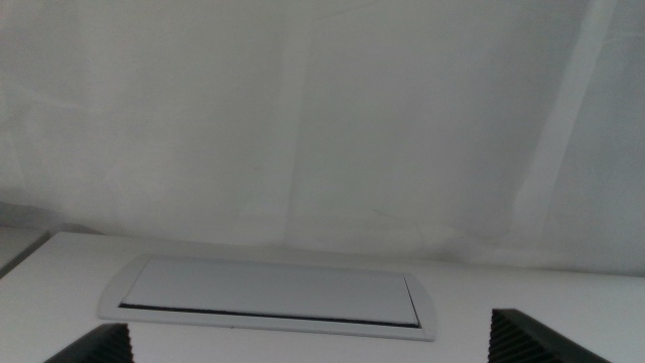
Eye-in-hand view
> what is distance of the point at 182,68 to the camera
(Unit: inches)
19.4 inches
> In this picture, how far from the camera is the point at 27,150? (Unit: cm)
53.8 centimetres
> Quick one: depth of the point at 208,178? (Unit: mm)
549 millimetres
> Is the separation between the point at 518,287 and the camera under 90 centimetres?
yes
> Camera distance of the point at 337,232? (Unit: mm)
581 millimetres
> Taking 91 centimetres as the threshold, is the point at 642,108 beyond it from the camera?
no
